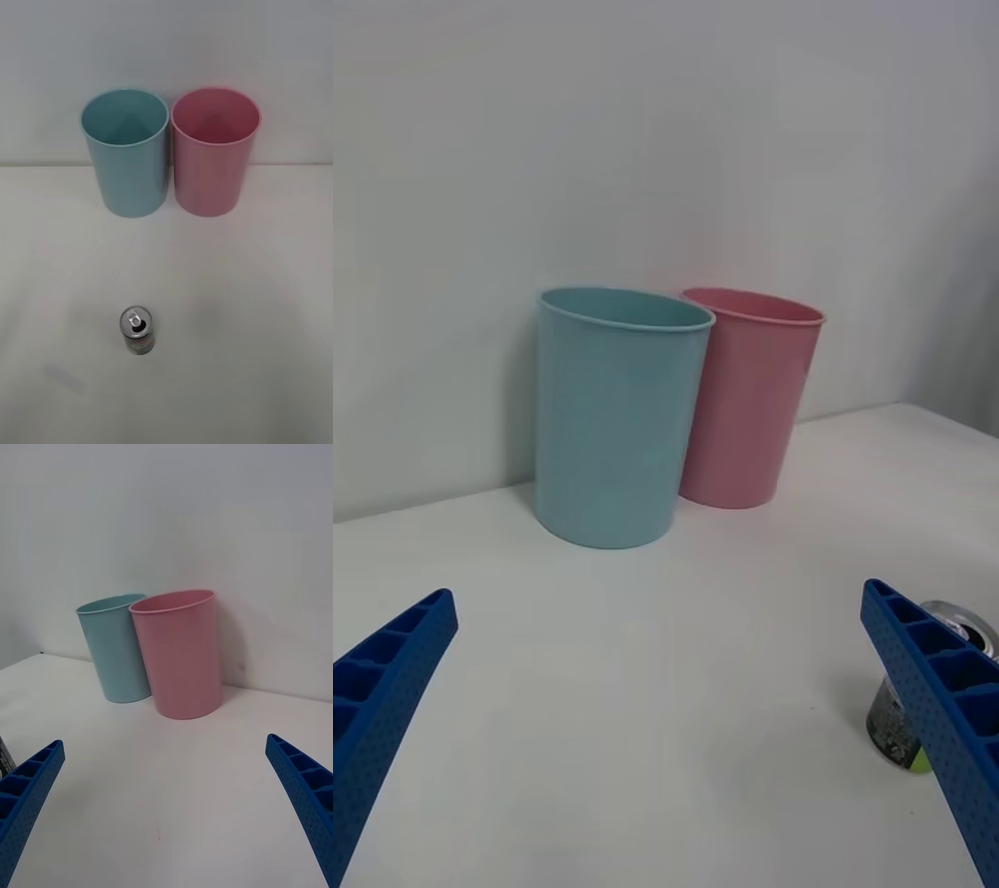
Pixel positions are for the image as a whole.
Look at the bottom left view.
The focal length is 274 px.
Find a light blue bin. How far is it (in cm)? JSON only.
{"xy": [114, 648], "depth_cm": 57.9}
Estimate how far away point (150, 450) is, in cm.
50.6
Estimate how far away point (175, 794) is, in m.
0.38
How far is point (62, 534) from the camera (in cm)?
75.3
